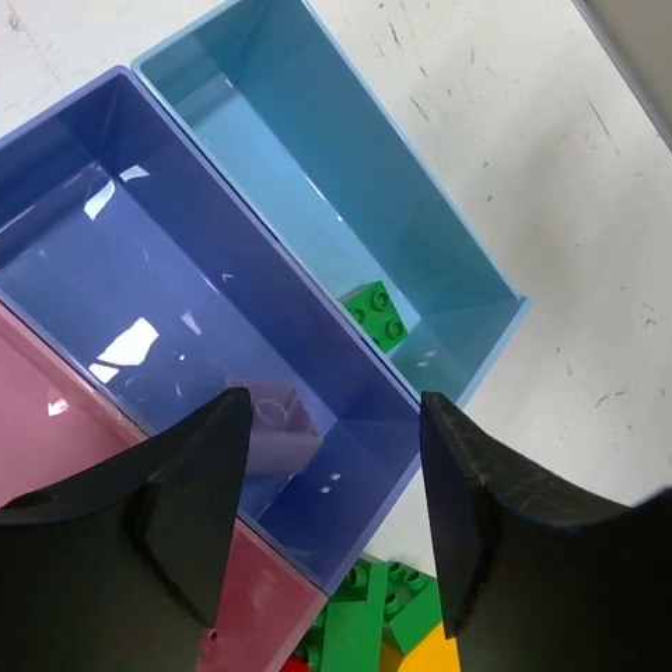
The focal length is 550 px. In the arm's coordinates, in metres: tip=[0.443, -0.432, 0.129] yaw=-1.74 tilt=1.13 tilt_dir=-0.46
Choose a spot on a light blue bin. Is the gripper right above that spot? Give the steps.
Light blue bin: at (322, 184)
Where the gripper would land: (253, 410)
Gap right in the picture ≈ 0.046 m
Gap up in the picture ≈ 0.113 m
Picture right, in the arm's axes = (cos(yaw), sin(yaw)) = (cos(-1.74), sin(-1.74)) = (-0.168, -0.986)
Picture up, in the arm's axes = (-sin(yaw), cos(yaw)) = (0.986, -0.168)
Move = gap right × picture right + gap up × picture up = 0.046 × (-0.168, -0.986) + 0.113 × (0.986, -0.168) = (0.104, -0.064) m
New position = tip + move = (0.443, -0.432) + (0.104, -0.064) = (0.547, -0.496) m
Length of the move = √(0.104² + (-0.064)²) = 0.122 m
Lined up (within 0.02 m)? 0.122 ≥ 0.02, so no
